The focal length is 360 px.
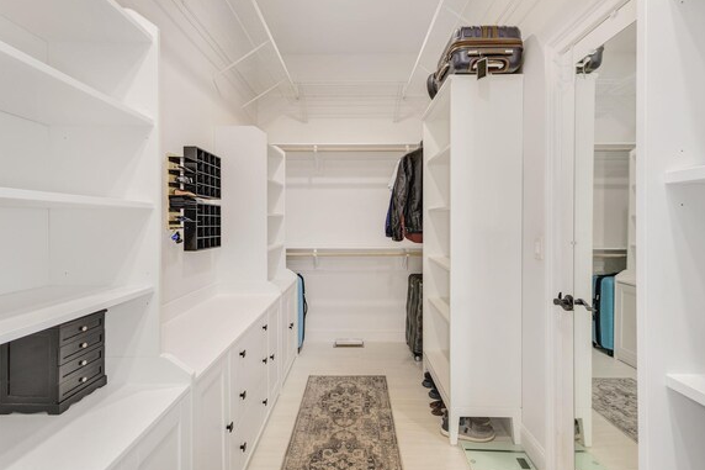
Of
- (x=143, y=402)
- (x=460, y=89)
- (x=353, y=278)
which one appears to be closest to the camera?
(x=143, y=402)

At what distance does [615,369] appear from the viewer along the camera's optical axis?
1.43 m

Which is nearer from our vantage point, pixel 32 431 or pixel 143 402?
pixel 32 431

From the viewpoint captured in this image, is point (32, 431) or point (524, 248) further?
point (524, 248)

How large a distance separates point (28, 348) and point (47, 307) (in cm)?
20

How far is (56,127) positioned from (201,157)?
110 centimetres

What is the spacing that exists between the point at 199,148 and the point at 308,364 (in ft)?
7.09

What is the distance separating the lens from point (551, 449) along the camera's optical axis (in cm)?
181

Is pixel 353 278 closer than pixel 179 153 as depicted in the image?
No

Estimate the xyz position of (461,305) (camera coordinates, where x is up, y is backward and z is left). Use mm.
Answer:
(-413, -2115, -640)

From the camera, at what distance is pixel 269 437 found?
2.23m

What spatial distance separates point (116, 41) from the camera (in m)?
1.23

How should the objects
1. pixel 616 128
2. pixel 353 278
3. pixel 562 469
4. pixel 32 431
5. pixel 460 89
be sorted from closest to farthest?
1. pixel 32 431
2. pixel 616 128
3. pixel 562 469
4. pixel 460 89
5. pixel 353 278

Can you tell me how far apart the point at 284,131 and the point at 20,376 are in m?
3.28

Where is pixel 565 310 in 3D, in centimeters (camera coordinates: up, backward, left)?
(-36, -173, -101)

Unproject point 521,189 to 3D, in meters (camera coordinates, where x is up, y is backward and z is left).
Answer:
(0.26, -2.09, -0.98)

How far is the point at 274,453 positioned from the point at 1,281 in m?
1.63

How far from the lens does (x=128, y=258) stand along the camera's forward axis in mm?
1249

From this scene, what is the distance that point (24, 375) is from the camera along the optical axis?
1.04 metres

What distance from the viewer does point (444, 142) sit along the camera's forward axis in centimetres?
285

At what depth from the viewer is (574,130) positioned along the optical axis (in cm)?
168

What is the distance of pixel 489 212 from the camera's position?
6.93 ft

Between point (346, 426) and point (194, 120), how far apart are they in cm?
228
